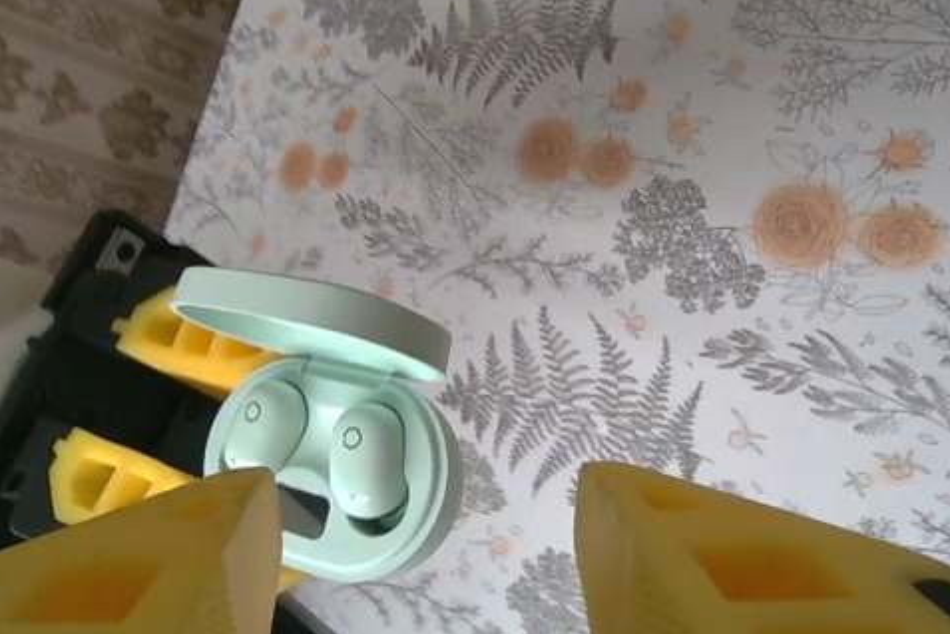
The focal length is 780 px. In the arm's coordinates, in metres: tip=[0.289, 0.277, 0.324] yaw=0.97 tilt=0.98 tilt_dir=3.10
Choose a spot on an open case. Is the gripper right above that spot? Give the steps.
Open case: pixel (423, 491)
Where the gripper would land: (882, 476)
Gap right in the picture: about -0.034 m
Gap up in the picture: about 0.001 m
Picture right, in the arm's axes = (cos(yaw), sin(yaw)) = (cos(0.97), sin(0.97)) = (0.565, 0.825)
Picture up, in the arm's axes = (-sin(yaw), cos(yaw)) = (-0.825, 0.565)
Move = gap right * picture right + gap up * picture up = -0.034 * (0.565, 0.825) + 0.001 * (-0.825, 0.565) = (-0.020, -0.027) m
Goal = tip + move = (0.289, 0.277) + (-0.020, -0.027) = (0.269, 0.250) m
Distance to move = sqrt((-0.020)^2 + (-0.027)^2) = 0.034 m
Lined up (within 0.02 m)? 0.034 >= 0.02, so no
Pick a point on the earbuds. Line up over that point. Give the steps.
Earbuds: pixel (369, 445)
Where the gripper would land: (882, 476)
Gap right in the picture: about -0.042 m
Gap up in the picture: about 0.009 m
Picture right, in the arm's axes = (cos(yaw), sin(yaw)) = (cos(0.97), sin(0.97)) = (0.565, 0.825)
Picture up, in the arm's axes = (-sin(yaw), cos(yaw)) = (-0.825, 0.565)
Move = gap right * picture right + gap up * picture up = -0.042 * (0.565, 0.825) + 0.009 * (-0.825, 0.565) = (-0.031, -0.030) m
Goal = tip + move = (0.289, 0.277) + (-0.031, -0.030) = (0.258, 0.247) m
Distance to move = sqrt((-0.031)^2 + (-0.030)^2) = 0.043 m
Lined up before the move (within 0.02 m)? 0.043 >= 0.02, so no
